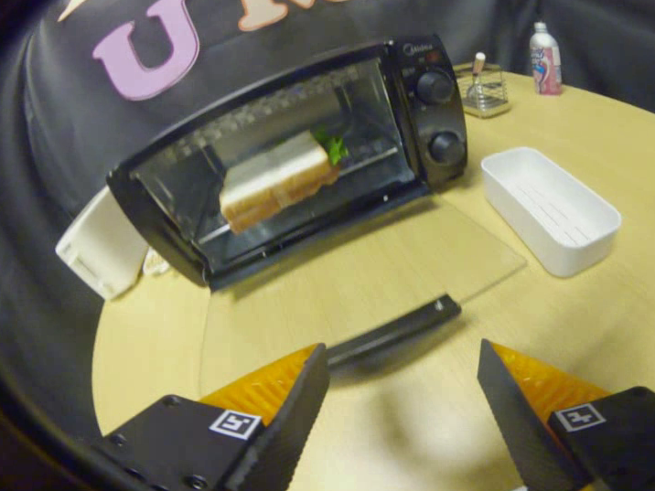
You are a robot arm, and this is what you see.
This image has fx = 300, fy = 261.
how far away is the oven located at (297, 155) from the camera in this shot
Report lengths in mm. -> That's 278 millimetres.
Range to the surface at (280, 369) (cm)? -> The surface at (280, 369) sits about 12.5 centimetres away.
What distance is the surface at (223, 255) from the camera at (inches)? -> That's 13.0 inches.
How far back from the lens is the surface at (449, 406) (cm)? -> Looks like 16.6 centimetres.
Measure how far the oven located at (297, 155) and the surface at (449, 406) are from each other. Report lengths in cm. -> Estimated: 27.4 centimetres.
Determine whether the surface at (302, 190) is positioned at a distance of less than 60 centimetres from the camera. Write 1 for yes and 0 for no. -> 1
